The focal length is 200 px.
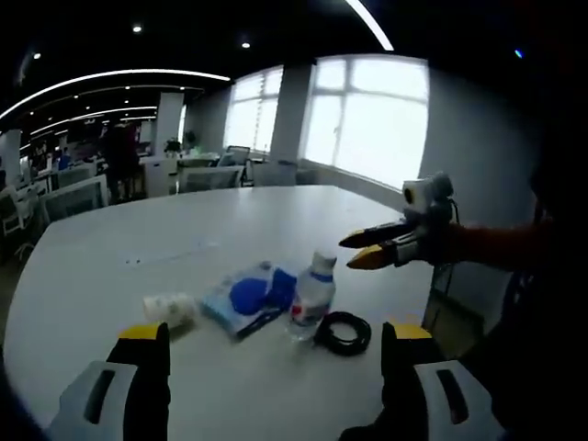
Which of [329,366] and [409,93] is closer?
[329,366]

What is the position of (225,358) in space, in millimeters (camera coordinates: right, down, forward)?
(-100, 203, 252)

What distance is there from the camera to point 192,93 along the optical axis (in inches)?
156.24

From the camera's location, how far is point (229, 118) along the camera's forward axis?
3.823 m

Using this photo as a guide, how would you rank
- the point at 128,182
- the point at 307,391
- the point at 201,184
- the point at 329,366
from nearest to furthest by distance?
the point at 307,391, the point at 329,366, the point at 201,184, the point at 128,182

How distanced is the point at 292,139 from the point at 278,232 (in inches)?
99.84

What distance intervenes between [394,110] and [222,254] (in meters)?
2.303

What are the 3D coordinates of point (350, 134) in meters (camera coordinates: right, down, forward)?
(0.796, -1.243, 2.177)

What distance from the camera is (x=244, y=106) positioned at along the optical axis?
341.2cm

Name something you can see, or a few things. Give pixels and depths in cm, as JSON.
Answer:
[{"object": "blue packet", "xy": [250, 296], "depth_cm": 37.2}, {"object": "small white roll", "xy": [168, 308], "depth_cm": 25.3}, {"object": "white table", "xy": [138, 230], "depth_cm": 53.6}]

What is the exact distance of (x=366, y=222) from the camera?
2.745ft

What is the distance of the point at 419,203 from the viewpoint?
0.238 metres

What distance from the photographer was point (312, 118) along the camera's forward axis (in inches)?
98.91

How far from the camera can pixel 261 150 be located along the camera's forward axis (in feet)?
11.105

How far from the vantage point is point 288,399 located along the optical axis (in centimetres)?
20.5

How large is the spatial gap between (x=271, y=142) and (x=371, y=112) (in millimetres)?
1742

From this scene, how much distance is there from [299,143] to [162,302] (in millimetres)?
2842

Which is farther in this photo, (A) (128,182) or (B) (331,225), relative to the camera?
(A) (128,182)
